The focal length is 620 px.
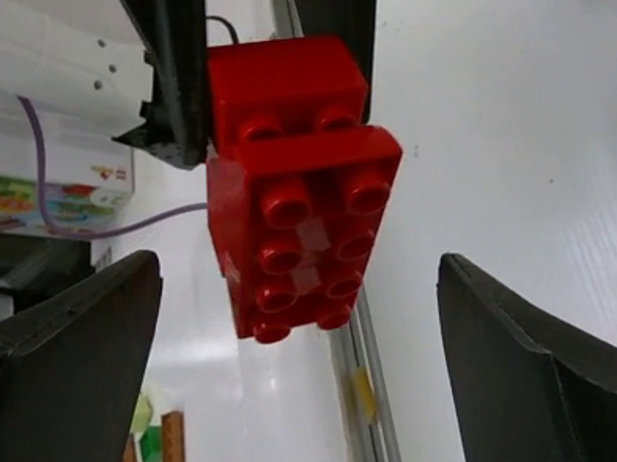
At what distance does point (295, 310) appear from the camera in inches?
5.88

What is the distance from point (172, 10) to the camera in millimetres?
127

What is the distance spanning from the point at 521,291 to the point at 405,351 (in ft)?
0.336

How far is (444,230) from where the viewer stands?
0.407 m

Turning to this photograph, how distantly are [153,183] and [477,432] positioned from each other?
80.0cm

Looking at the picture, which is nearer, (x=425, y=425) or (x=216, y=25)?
(x=425, y=425)

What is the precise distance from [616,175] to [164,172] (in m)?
0.631

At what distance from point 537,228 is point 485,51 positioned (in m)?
0.125

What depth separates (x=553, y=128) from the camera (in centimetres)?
34.6

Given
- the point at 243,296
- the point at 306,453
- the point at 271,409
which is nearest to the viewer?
the point at 243,296

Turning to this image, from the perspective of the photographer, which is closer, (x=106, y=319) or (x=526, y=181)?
(x=106, y=319)

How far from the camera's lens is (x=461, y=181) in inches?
15.72

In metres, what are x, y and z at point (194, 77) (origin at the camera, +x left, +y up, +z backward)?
(0.025, 0.034, -0.134)

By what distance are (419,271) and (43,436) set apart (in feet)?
1.153

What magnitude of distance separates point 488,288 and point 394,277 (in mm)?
329

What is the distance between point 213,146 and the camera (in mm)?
142

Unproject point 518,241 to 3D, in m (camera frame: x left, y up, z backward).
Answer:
(-0.123, -0.006, -0.359)

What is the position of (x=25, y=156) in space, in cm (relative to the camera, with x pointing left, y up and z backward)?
(38.5, 10.2, -84.1)

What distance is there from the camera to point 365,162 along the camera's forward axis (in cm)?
11.7

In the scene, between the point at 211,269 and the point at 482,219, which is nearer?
the point at 482,219

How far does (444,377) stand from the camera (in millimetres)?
394

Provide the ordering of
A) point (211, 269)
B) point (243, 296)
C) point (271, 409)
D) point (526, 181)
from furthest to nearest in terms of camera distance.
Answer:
point (211, 269) > point (271, 409) > point (526, 181) > point (243, 296)

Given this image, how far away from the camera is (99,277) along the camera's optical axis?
0.408ft
